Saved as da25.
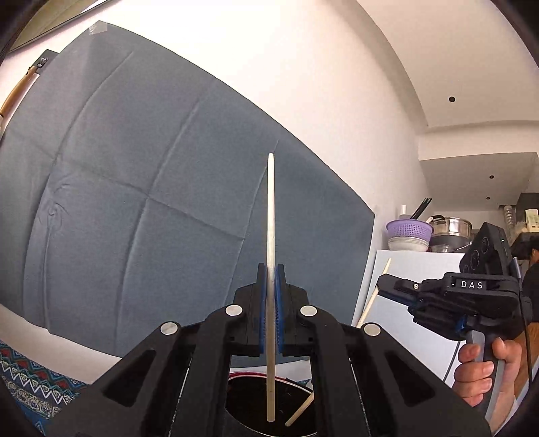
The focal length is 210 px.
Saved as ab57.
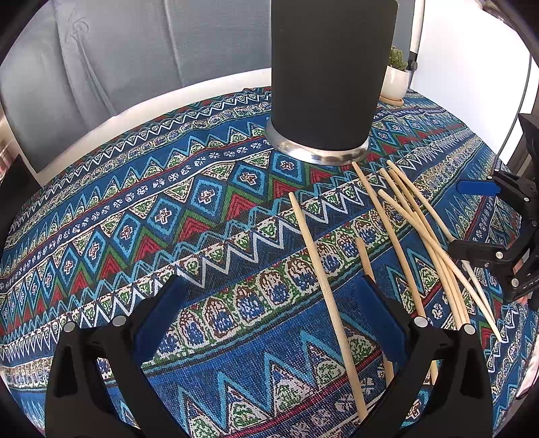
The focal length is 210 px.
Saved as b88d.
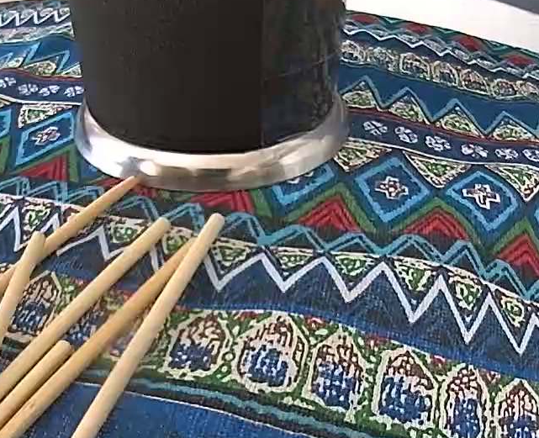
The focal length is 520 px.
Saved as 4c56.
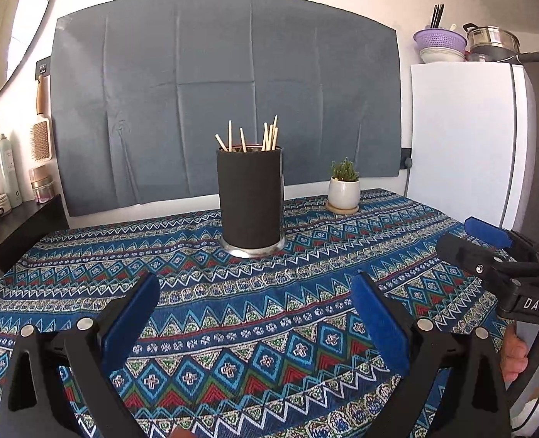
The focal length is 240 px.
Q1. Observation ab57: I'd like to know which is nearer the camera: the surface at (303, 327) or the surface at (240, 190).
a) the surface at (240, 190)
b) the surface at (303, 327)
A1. b)

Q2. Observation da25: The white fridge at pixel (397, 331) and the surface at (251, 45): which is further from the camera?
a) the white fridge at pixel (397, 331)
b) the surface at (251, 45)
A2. a)

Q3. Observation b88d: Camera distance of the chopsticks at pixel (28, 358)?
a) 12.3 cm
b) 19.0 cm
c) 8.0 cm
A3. a)

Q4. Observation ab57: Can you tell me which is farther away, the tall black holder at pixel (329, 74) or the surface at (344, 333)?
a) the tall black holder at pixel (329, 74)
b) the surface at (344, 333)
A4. a)

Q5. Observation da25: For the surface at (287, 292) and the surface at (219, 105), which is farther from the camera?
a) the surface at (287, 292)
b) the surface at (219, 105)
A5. b)

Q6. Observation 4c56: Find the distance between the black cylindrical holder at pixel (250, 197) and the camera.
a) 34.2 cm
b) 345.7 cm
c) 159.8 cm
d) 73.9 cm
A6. a)

